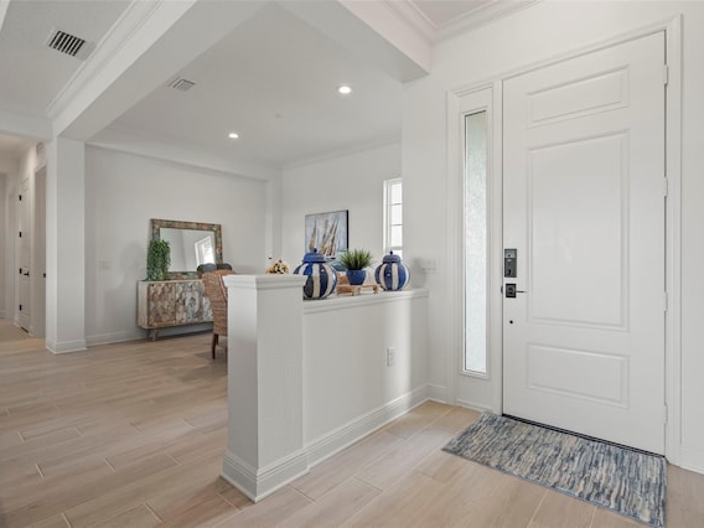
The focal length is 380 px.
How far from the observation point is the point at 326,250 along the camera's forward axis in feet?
21.5

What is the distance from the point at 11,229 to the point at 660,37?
10.2 m

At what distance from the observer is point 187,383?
3567 mm

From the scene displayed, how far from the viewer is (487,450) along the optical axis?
2205 mm

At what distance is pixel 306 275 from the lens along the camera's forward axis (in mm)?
2181

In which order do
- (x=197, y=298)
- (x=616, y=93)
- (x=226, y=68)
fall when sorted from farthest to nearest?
(x=197, y=298) → (x=226, y=68) → (x=616, y=93)

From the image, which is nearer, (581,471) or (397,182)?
(581,471)

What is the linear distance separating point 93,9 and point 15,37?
2.96 feet

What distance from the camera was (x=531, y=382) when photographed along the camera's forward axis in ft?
8.42

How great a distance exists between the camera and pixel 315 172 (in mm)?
6820

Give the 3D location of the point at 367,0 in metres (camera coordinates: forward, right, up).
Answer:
(2.44, 0.10, 1.70)

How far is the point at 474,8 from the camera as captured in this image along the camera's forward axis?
2.70m

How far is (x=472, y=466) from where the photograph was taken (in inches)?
80.4

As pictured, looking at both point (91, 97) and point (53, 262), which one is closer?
point (91, 97)

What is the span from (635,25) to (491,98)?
0.88 metres

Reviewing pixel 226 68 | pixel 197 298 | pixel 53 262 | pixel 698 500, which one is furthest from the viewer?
pixel 197 298

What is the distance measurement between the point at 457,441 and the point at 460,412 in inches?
19.3

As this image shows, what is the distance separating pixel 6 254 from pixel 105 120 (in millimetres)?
5696

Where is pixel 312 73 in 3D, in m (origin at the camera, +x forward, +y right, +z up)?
(3.72, -0.38, 1.86)

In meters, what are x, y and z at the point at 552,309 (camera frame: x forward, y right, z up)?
(2.48, 1.34, -0.30)

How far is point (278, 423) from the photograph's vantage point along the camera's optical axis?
191cm

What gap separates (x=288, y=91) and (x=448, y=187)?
225 centimetres

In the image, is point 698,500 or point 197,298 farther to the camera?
point 197,298
